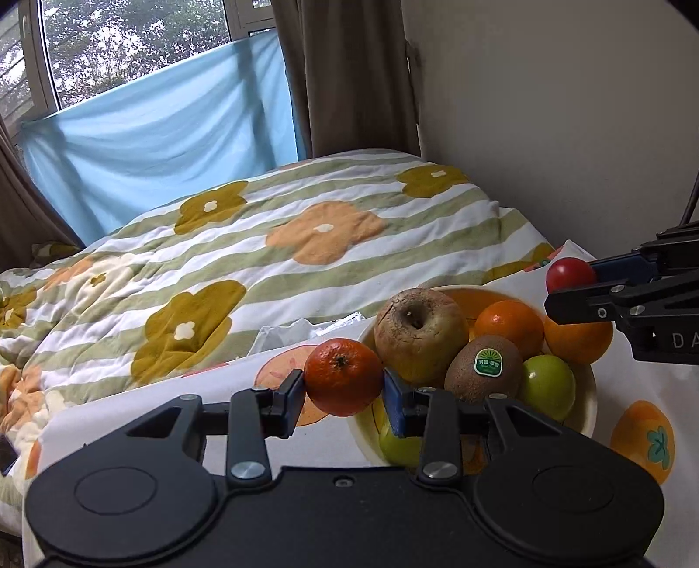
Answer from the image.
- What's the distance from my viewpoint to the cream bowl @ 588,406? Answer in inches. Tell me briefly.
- Its depth is about 7.2 inches.
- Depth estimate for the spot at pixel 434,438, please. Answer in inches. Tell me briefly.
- Roughly 2.9 inches.
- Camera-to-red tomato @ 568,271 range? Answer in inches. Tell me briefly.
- I'd estimate 5.7 inches.
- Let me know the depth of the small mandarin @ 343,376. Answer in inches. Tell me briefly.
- The camera is 5.4 inches from the small mandarin @ 343,376.
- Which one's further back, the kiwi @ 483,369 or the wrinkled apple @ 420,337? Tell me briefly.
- The wrinkled apple is deeper.
